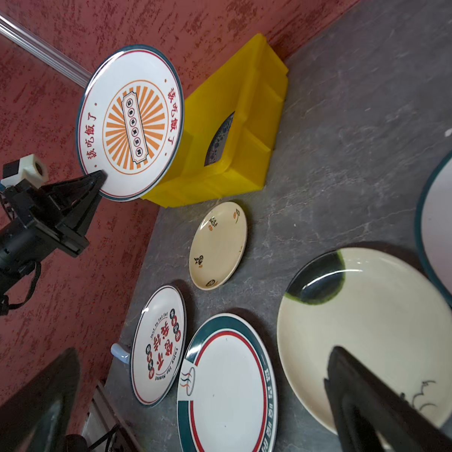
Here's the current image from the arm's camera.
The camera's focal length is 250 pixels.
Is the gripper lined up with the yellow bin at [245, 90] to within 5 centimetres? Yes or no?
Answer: no
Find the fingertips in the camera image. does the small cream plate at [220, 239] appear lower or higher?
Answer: higher
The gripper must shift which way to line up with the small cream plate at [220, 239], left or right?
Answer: right
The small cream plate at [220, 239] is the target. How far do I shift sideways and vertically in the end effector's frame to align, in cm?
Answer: 4.2 centimetres to the right, then 15.2 centimetres down
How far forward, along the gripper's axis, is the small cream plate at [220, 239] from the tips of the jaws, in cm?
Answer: approximately 33.8 centimetres
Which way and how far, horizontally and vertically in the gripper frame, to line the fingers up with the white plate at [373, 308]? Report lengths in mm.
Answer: 163 millimetres to the right, then 86 millimetres down
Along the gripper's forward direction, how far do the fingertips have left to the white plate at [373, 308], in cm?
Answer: approximately 11.1 centimetres
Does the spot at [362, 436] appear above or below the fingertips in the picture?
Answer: below
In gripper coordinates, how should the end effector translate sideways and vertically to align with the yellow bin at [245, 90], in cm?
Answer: 7.6 centimetres to the right, then 7.8 centimetres up
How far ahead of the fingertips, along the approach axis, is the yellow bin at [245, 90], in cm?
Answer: approximately 37.1 centimetres
